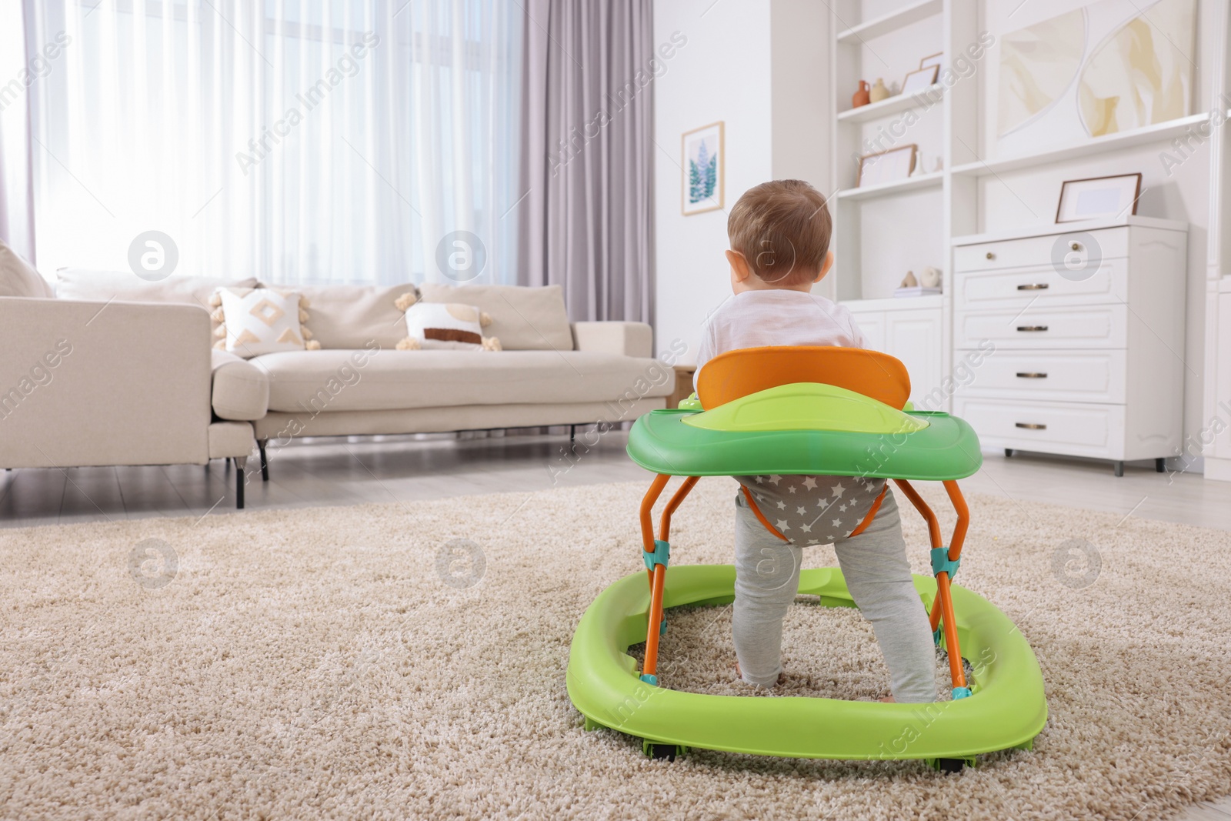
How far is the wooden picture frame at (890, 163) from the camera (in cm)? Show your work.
Edges: (858, 172), (916, 159)
Real size ≈ 29.3 cm
Size in pixels = √((916 − 858)² + (172 − 159)²) = 59 px
Focal length ≈ 840 px
Depth = focal length × real size ÷ size in pixels = 840 × 29.3 ÷ 59 = 417.2 cm
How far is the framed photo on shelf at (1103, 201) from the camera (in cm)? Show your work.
Edges: (1058, 203), (1139, 194)
Real size ≈ 31.6 cm
Size in pixels = √((1139 − 1058)² + (203 − 194)²) = 81 px
Depth = focal length × real size ÷ size in pixels = 840 × 31.6 ÷ 81 = 327.7 cm
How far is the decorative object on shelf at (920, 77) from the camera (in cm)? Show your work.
Edges: (901, 93), (940, 65)
Real size ≈ 22.6 cm
Size in pixels = √((940 − 901)² + (93 − 65)²) = 48 px
Depth = focal length × real size ÷ size in pixels = 840 × 22.6 ÷ 48 = 395.5 cm
